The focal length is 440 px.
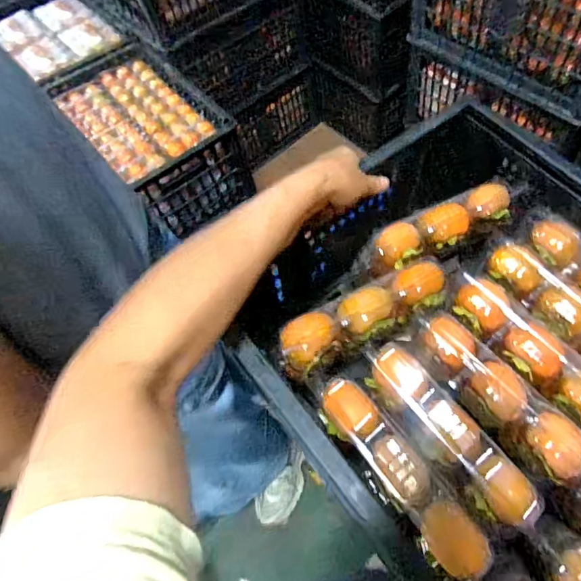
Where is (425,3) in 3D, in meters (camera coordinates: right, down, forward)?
(0.308, -0.655, 0.904)

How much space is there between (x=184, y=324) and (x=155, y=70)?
46.56 inches

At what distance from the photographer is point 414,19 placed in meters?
0.96

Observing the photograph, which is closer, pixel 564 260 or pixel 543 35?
pixel 564 260

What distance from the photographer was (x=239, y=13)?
1240mm

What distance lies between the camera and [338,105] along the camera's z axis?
4.845 ft

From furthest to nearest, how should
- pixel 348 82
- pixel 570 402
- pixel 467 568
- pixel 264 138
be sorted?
pixel 264 138 > pixel 348 82 > pixel 570 402 > pixel 467 568

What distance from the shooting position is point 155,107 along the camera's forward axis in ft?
3.83

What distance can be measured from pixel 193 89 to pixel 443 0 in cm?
65.8

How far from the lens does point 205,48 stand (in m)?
1.25

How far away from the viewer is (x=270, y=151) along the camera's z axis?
1655 mm

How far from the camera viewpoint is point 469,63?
0.94 metres

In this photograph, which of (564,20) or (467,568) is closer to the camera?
(467,568)

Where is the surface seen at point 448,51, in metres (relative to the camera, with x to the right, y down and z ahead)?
(0.379, -0.574, 0.958)

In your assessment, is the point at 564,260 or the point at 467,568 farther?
the point at 564,260

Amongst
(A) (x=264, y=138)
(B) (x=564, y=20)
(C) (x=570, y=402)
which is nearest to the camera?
(C) (x=570, y=402)

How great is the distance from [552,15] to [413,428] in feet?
2.62

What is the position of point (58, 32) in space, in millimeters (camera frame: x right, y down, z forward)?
(-681, -778, 1345)

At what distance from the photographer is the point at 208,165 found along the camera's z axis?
1112mm

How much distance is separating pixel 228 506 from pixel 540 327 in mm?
966

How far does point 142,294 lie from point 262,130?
141.7 centimetres

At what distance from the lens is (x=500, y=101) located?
0.94 metres

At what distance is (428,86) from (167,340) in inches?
42.35
